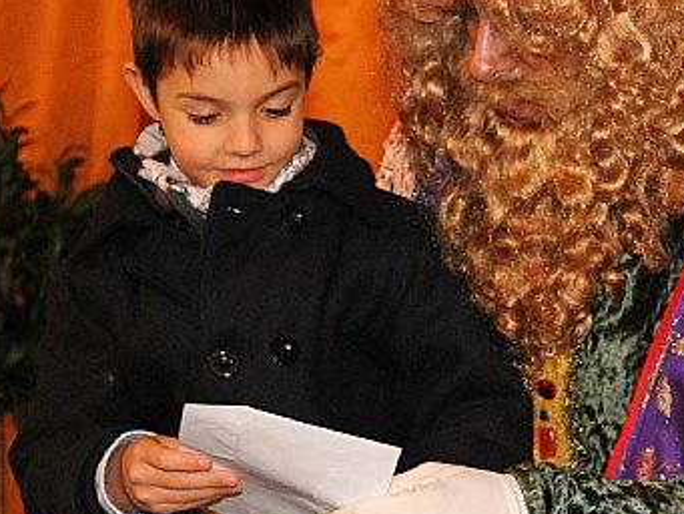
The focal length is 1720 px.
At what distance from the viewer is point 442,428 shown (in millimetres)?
2064

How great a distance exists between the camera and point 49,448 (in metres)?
2.12

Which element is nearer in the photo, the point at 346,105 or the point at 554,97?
the point at 554,97

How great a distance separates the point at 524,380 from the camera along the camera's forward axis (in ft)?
7.22

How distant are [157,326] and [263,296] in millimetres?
142

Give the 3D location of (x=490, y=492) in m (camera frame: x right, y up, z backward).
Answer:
(0.16, -0.25, -1.83)

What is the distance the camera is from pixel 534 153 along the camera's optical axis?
2.17 meters

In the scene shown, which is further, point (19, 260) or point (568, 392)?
point (19, 260)

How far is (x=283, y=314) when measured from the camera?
6.84ft

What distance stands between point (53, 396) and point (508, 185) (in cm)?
63

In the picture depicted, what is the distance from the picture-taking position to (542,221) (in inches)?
85.9

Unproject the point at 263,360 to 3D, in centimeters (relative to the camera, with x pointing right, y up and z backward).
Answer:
(-9, -12, -207)

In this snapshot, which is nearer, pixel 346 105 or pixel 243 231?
pixel 243 231

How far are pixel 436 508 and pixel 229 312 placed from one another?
0.43 metres

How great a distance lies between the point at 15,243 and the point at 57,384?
76.5 inches

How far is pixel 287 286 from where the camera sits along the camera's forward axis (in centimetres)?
210

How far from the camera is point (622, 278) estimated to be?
2.15m

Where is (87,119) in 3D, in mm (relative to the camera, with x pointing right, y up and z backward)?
(-643, 348, -4403)

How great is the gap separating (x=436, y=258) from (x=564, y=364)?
8.4 inches

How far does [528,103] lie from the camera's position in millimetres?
2147

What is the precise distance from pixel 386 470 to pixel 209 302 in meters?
0.40
